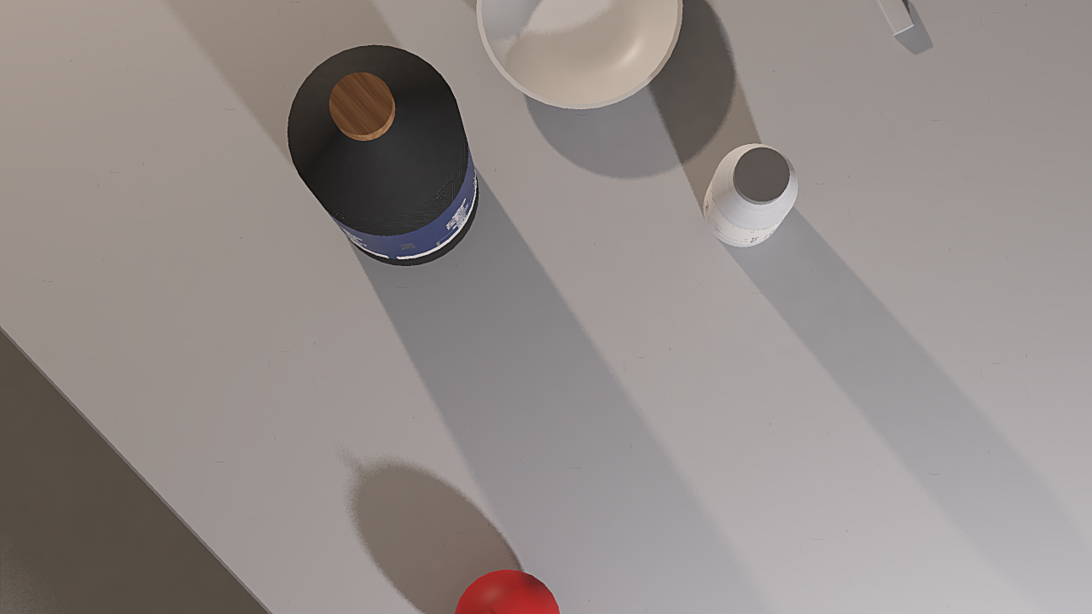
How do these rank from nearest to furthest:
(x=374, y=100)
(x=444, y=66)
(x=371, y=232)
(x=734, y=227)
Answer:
(x=374, y=100)
(x=371, y=232)
(x=734, y=227)
(x=444, y=66)

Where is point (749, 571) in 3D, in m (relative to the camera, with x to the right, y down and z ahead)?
(0.121, 0.157, 1.380)

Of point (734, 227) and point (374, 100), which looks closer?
point (374, 100)

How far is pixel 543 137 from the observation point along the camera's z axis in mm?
1403

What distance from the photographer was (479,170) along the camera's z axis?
55.19 inches

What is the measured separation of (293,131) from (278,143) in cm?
24.5

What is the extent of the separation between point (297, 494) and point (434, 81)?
0.33 m

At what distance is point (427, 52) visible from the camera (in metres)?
1.41

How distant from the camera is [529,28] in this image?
55.32 inches

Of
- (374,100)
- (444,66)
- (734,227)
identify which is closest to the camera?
(374,100)

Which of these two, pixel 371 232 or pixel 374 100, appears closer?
pixel 374 100

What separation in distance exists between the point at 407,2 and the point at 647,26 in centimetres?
14.6

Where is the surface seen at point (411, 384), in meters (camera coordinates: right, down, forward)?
(-0.080, 0.046, 1.391)

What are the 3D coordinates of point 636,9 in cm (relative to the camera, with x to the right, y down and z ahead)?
(5.5, -18.0, 140.5)

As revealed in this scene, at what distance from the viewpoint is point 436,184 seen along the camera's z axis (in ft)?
3.82

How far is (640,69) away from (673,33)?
29 millimetres

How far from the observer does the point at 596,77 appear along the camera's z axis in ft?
4.59

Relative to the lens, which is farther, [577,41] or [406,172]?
[577,41]

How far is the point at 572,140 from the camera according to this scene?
1.40 metres

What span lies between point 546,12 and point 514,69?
4.4cm

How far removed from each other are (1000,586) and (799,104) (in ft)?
1.02

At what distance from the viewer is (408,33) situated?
55.49 inches

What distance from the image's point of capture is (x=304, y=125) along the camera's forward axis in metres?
1.15
